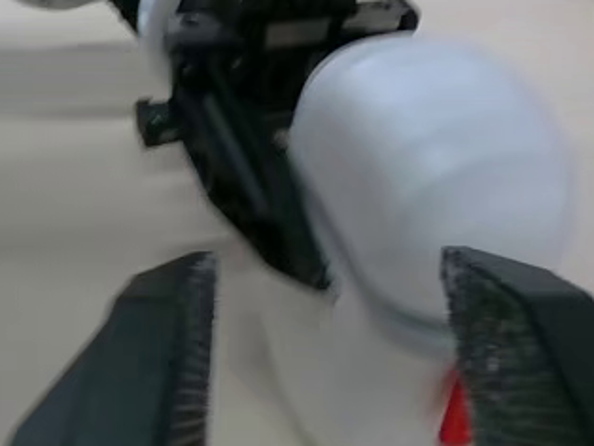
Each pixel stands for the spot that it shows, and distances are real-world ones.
From the point at 549,399 to the point at 78,377 it is 0.044 m.
Going straight from the point at 248,188 to the point at 367,78 covers 0.040 m.
The point at 367,78 is at a depth of 0.152 m.
Comparing the point at 248,188 and the point at 78,377, the smaller distance from the camera belongs to the point at 78,377.
The point at 165,388 is at a depth of 0.067 m.
The camera is separated from the point at 174,363 by 0.070 m.
As far as I can tell, the point at 549,399 is 0.070 m from the camera.
